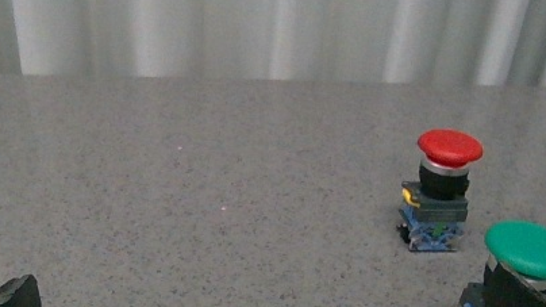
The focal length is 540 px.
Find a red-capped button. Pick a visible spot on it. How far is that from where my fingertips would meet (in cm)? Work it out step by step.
Where the fingertips would meet: at (258, 272), depth ≈ 10.2 cm
Red-capped button: at (448, 148), depth ≈ 33.0 cm
Ahead = object depth − fingertip depth = 33.0 − 10.2 = 22.8 cm
Right of the fingertips ≈ 14.0 cm
Down from the fingertips ≈ -3.5 cm
Total distance = √(ahead² + right² + down²) = √(22.8² + 14.0² + (-3.5)²) = 27.0 cm
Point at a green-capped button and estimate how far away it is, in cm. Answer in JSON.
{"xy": [529, 249], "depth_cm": 24.3}
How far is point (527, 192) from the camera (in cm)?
43.4
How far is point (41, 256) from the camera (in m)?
0.36
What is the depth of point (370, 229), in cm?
38.6
